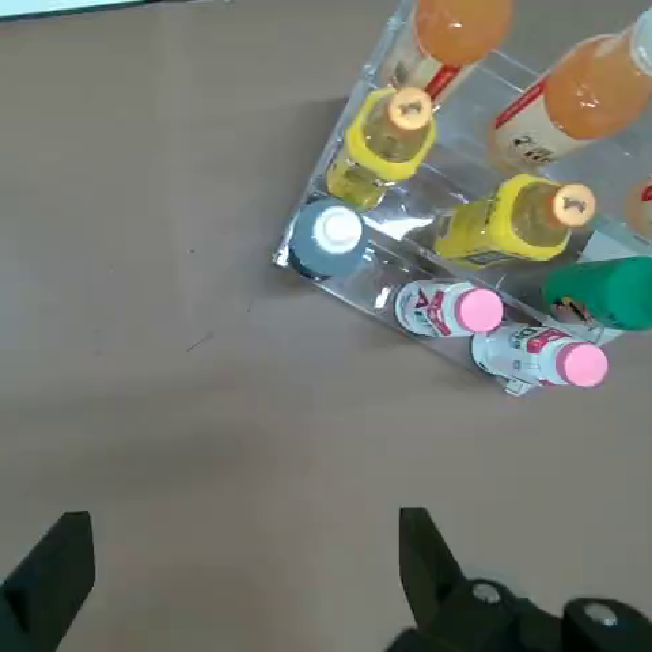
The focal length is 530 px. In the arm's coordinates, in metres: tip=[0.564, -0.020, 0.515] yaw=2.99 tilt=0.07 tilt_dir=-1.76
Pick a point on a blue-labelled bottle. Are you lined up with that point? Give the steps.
Blue-labelled bottle: pixel (325, 238)
Going straight down, the gripper lands at: (274, 354)
Gap right in the image ≈ 0.047 m
Gap up in the image ≈ 0.117 m
Image right, in the arm's axes = (cos(yaw), sin(yaw)) = (cos(2.99), sin(2.99)) = (-0.989, 0.151)
Image up, in the arm's axes = (-sin(yaw), cos(yaw)) = (-0.151, -0.989)
Move = gap right × image right + gap up × image up = 0.047 × (-0.989, 0.151) + 0.117 × (-0.151, -0.989) = (-0.064, -0.109) m
New position = tip + move = (0.564, -0.020) + (-0.064, -0.109) = (0.500, -0.129) m
Length of the move = √((-0.064)² + (-0.109)²) = 0.126 m
Lined up (within 0.02 m)? 0.126 ≥ 0.02, so no
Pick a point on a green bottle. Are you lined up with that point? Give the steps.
Green bottle: pixel (632, 291)
Going straight down, the gripper lands at: (274, 354)
Gap right in the image ≈ 0.305 m
Gap up in the image ≈ 0.072 m
Image right, in the arm's axes = (cos(yaw), sin(yaw)) = (cos(2.99), sin(2.99)) = (-0.989, 0.151)
Image up, in the arm's axes = (-sin(yaw), cos(yaw)) = (-0.151, -0.989)
Move = gap right × image right + gap up × image up = 0.305 × (-0.989, 0.151) + 0.072 × (-0.151, -0.989) = (-0.313, -0.025) m
New position = tip + move = (0.564, -0.020) + (-0.313, -0.025) = (0.251, -0.045) m
Length of the move = √((-0.313)² + (-0.025)²) = 0.314 m
Lined up (within 0.02 m)? 0.314 ≥ 0.02, so no
